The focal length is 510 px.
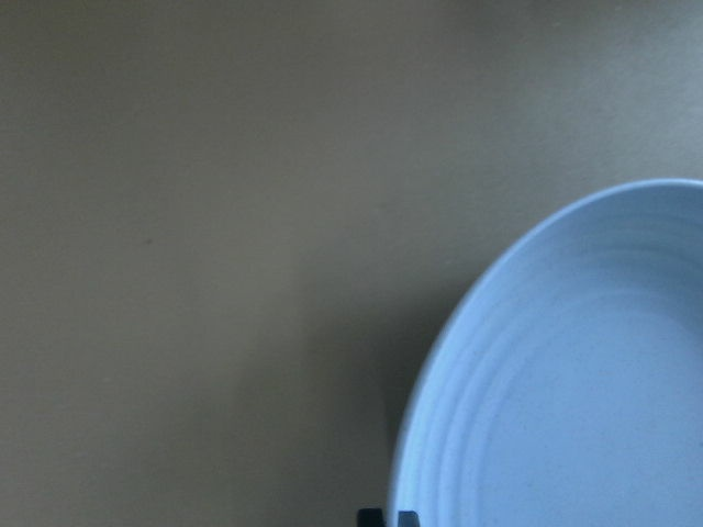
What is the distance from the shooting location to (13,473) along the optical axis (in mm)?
161

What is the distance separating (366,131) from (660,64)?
13.2cm

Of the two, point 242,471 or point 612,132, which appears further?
point 612,132

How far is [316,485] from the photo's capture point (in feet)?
0.583

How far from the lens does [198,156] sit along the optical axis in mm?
178

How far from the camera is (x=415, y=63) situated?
194 millimetres

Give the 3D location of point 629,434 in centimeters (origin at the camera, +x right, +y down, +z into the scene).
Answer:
(10.7, 6.4, 19.5)

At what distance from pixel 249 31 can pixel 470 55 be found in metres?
0.084

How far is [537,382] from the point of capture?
188 millimetres

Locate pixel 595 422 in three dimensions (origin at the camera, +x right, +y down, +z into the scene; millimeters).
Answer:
(92, 59, 193)

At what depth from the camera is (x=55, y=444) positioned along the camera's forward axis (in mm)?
164

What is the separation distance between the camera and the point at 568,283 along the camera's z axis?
0.615 ft

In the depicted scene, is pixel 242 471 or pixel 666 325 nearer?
pixel 242 471

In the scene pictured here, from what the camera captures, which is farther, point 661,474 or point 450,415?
point 661,474

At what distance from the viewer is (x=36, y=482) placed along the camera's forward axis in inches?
6.39

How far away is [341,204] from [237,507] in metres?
0.111

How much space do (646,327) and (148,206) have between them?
0.191m

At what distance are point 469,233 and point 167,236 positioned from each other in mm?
109

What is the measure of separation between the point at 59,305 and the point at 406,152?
0.131 m

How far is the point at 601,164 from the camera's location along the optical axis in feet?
0.676

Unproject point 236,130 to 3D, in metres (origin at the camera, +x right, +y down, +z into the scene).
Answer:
(-0.041, -0.048, 0.181)
